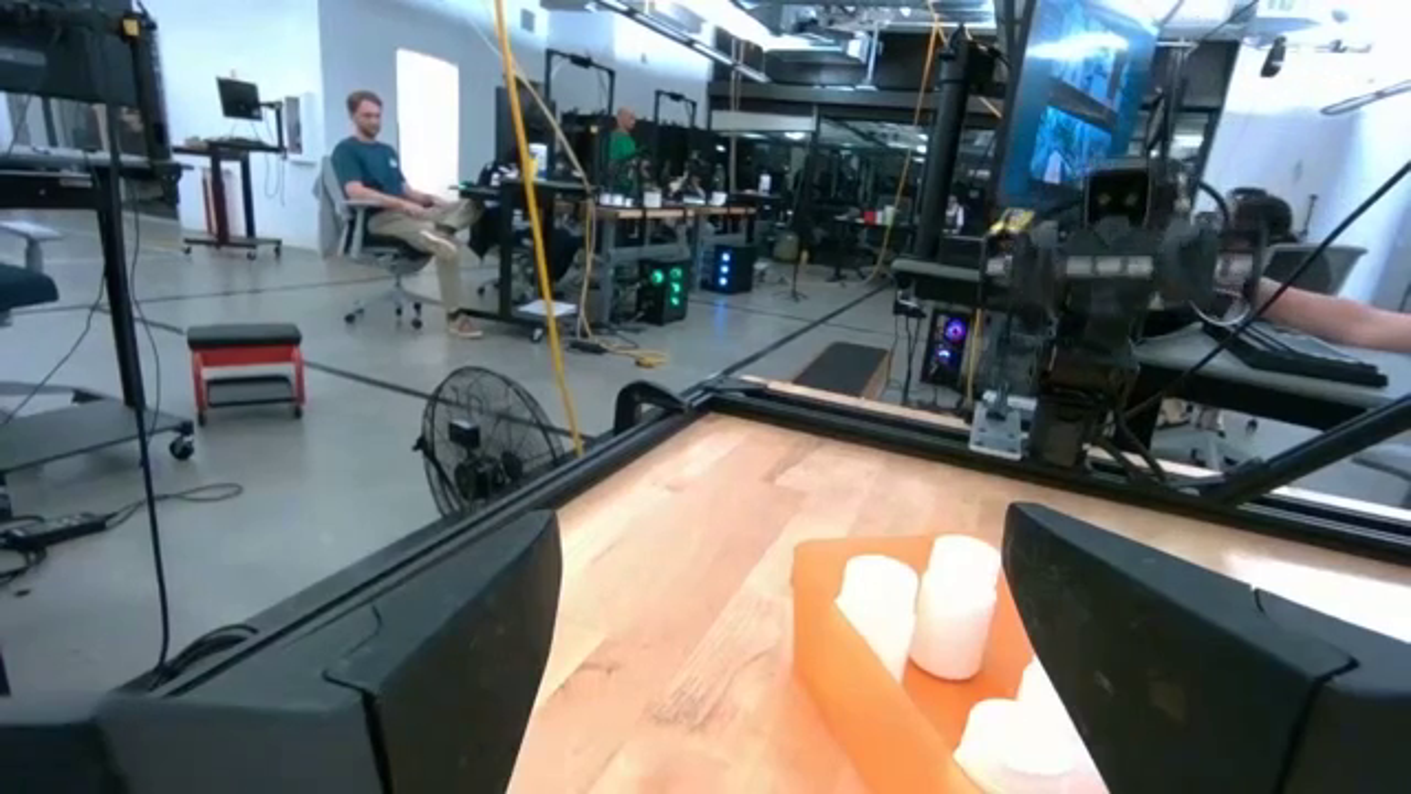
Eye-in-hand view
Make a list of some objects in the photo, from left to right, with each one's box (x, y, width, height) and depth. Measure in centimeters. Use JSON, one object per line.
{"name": "standing desk", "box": [0, 146, 194, 346], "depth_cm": 217.1}
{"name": "standing desk", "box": [172, 139, 112, 121], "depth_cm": 481.9}
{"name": "red step stool", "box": [187, 324, 119, 102], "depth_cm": 286.7}
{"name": "black fan", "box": [414, 366, 153, 150], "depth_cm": 187.4}
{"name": "standing desk", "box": [511, 415, 900, 379], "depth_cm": 38.1}
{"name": "black computer tower", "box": [637, 260, 51, 66], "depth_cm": 498.6}
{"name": "black computer tower", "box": [701, 247, 57, 46], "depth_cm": 545.7}
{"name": "white cylinder", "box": [911, 571, 86, 111], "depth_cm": 33.7}
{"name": "white cylinder", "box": [926, 534, 75, 55], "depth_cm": 36.7}
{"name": "large monitor", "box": [999, 0, 158, 210], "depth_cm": 117.6}
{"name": "standing desk", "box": [1131, 329, 280, 110], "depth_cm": 105.9}
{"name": "black keyboard", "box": [1206, 322, 183, 66], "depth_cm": 108.1}

